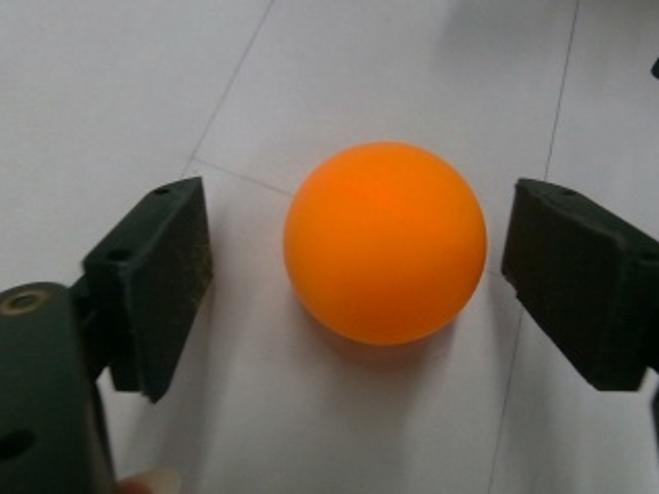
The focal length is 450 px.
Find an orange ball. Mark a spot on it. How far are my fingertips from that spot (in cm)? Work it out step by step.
Where the fingertips would meet: at (348, 227), depth ≈ 10.8 cm
Orange ball: at (386, 243), depth ≈ 7.4 cm
Forward = object depth - fingertip depth = 7.4 - 10.8 = -3.4 cm
Right of the fingertips ≈ 0.5 cm
Down from the fingertips ≈ 0.4 cm
Distance = √(forward² + right² + down²) = √((-3.4)² + 0.5² + 0.4²) = 3.5 cm
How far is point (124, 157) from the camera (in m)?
0.110
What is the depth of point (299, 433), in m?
0.097
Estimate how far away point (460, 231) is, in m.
0.078
